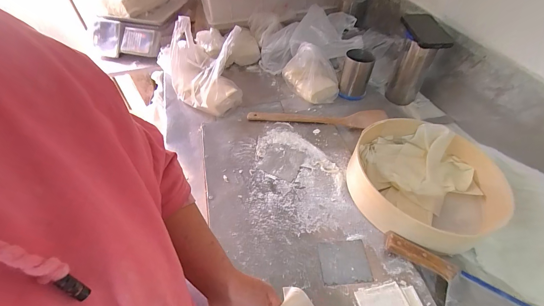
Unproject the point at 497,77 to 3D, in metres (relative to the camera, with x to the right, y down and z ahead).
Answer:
(0.518, -0.174, 0.601)

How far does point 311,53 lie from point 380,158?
347 mm

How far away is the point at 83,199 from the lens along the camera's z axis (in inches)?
6.74

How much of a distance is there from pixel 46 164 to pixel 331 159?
547mm

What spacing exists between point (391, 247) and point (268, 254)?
0.728ft

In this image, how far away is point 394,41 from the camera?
83.7cm

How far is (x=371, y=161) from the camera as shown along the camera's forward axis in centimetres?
59.7

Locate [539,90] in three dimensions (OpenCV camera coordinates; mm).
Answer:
(539, -126, 527)

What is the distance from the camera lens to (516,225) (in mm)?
497

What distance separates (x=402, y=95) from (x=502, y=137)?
27.2cm

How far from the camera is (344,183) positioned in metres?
0.578

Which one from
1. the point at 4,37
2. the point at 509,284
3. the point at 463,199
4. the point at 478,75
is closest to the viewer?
the point at 4,37

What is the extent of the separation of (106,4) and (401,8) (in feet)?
3.593

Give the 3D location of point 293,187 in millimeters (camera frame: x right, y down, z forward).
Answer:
(48, 76, 569)

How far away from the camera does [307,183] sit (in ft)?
1.896

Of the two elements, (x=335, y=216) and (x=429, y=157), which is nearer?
(x=335, y=216)

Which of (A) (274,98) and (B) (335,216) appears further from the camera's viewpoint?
(A) (274,98)

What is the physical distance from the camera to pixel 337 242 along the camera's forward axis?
488 millimetres

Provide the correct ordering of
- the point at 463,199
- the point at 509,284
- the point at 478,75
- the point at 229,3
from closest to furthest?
the point at 509,284 → the point at 463,199 → the point at 478,75 → the point at 229,3

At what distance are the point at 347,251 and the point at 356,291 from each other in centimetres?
6.7

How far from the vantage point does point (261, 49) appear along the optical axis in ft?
2.951

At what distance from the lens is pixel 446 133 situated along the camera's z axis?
2.031ft

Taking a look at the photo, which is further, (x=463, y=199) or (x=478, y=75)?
(x=478, y=75)
